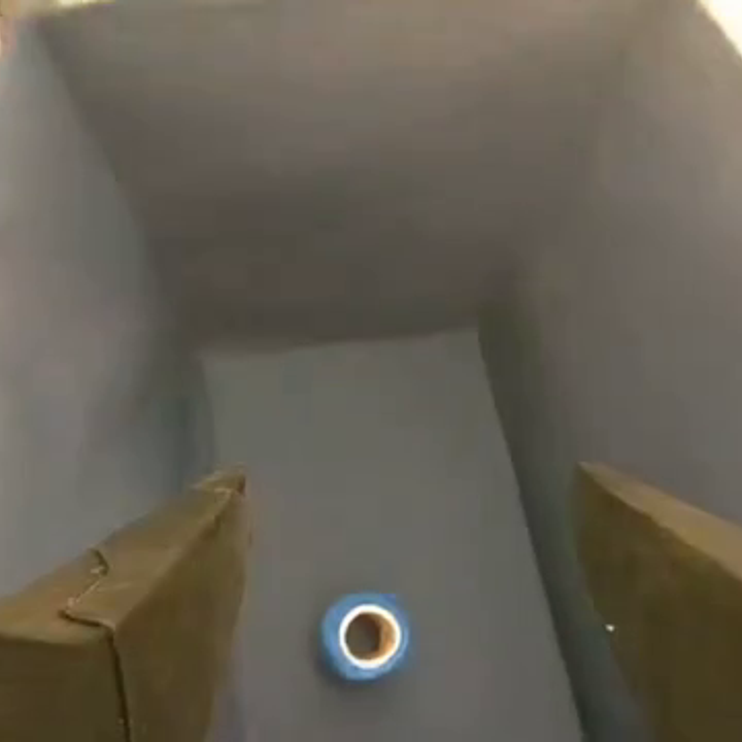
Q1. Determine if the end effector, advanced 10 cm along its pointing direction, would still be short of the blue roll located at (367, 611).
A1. Yep

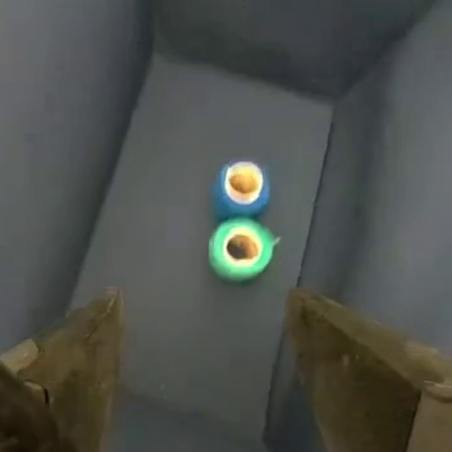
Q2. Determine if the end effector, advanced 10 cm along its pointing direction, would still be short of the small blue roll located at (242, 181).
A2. Yep

